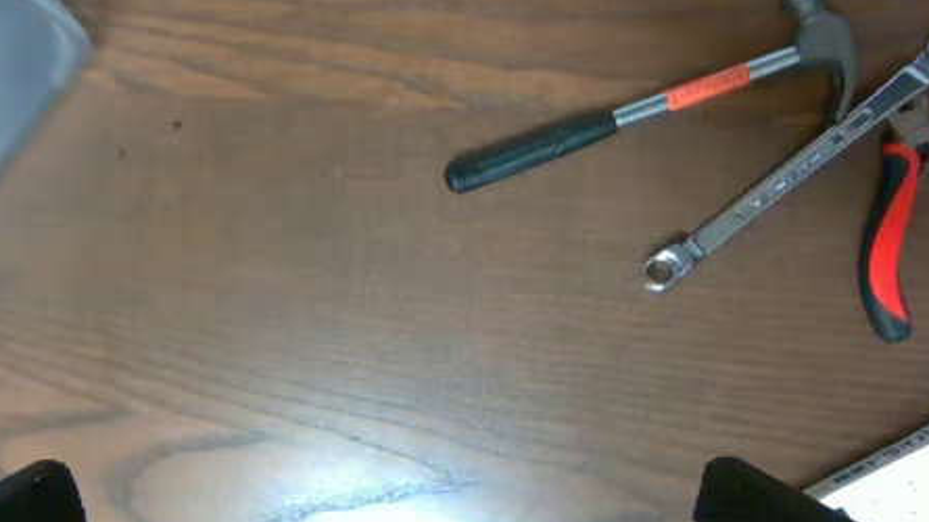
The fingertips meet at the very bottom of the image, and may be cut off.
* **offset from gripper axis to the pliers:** Right: 22.6 centimetres, up: 0.1 centimetres
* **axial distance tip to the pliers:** 20.1 centimetres
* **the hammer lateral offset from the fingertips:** Right: 19.2 centimetres
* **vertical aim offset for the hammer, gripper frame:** Up: 3.7 centimetres
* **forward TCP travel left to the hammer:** 23.1 centimetres
